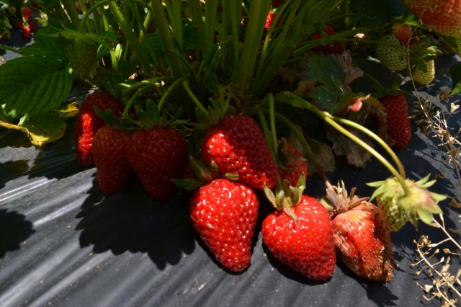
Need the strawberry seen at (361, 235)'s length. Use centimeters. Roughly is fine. 5
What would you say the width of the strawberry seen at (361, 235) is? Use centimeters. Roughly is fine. 3
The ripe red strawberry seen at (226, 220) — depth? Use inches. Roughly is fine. 10
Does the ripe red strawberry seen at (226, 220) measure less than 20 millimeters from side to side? No.
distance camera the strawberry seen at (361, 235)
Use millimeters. 270
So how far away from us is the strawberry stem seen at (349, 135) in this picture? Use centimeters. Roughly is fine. 26
